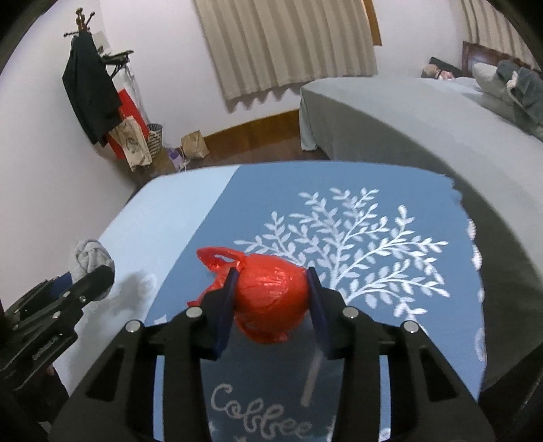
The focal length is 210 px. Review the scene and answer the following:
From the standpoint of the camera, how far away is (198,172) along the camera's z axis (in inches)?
14.42

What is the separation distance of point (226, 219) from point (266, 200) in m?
0.06

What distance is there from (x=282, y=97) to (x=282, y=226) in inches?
74.81

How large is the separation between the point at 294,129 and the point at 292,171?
5.924ft

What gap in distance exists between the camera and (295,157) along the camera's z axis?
4.714ft

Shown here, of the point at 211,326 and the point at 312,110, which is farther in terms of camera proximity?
the point at 312,110

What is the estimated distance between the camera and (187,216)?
276mm

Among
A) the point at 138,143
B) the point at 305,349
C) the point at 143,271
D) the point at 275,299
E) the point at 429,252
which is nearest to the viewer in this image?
the point at 275,299

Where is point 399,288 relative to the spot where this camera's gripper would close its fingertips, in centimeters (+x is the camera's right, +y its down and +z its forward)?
(9.9, 1.5, 0.9)

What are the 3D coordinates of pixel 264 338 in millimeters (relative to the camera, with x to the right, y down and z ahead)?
(-5, 68, 108)

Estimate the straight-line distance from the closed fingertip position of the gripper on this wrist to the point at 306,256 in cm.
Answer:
6.3

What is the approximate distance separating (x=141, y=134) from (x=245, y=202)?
1.27 m

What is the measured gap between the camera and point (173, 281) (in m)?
0.20

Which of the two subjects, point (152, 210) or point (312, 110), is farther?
point (312, 110)

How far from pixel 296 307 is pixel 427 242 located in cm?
14.9

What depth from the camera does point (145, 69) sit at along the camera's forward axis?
1222mm

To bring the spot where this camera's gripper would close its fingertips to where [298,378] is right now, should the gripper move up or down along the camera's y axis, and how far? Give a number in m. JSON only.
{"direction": "down", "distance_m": 0.069}

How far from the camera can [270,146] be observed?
1.71 metres

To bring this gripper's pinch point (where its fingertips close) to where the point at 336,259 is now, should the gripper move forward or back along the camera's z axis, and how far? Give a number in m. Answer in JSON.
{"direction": "forward", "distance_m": 0.045}

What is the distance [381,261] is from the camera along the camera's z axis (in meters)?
0.16

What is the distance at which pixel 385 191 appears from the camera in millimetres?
218

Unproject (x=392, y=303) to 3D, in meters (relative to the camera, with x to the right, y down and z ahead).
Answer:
(0.091, 0.061, 0.132)

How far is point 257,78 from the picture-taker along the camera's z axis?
4.914 ft

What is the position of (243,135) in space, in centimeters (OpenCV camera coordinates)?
(-29.0, -84.3, 187.1)

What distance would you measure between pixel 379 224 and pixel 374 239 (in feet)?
0.07

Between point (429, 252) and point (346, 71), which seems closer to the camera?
point (429, 252)

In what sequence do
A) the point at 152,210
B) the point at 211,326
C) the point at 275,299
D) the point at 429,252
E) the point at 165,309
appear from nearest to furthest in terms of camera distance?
the point at 211,326, the point at 275,299, the point at 429,252, the point at 165,309, the point at 152,210
